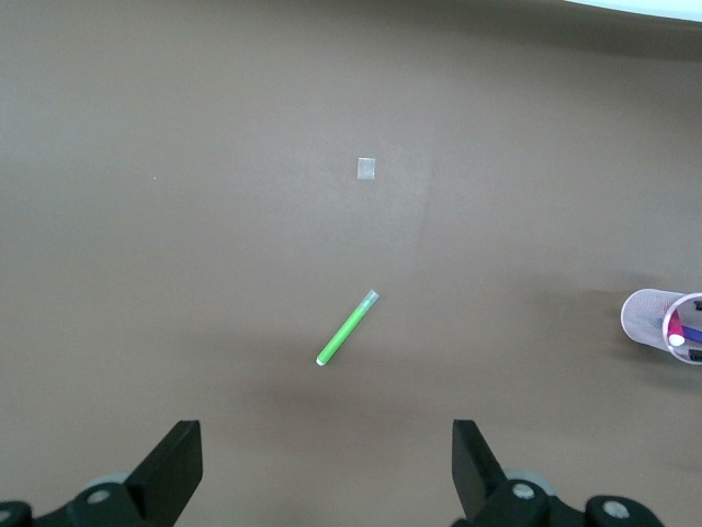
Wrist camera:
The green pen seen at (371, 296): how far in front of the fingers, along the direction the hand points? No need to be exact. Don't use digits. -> Forty-five centimetres.
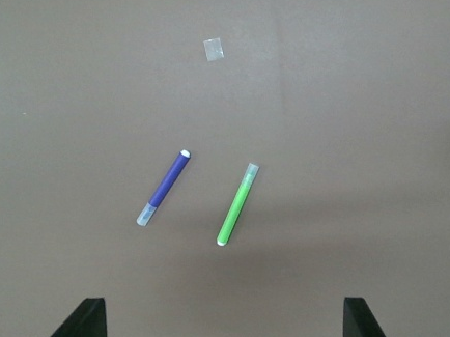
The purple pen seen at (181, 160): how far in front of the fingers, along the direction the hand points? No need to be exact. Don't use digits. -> Forty-three centimetres.
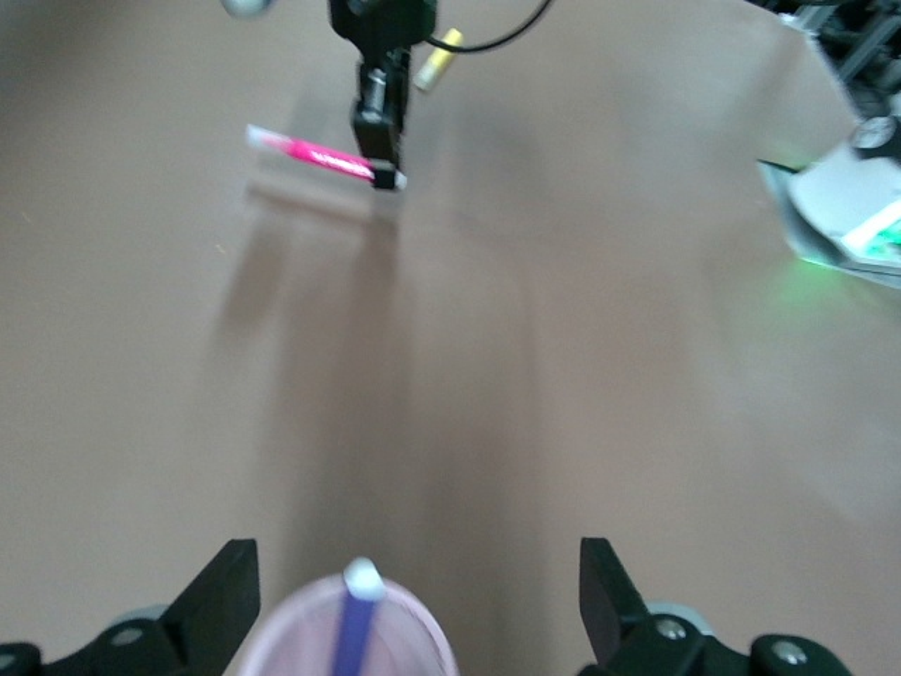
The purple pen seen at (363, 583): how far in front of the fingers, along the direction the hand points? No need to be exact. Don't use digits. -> Seven centimetres.
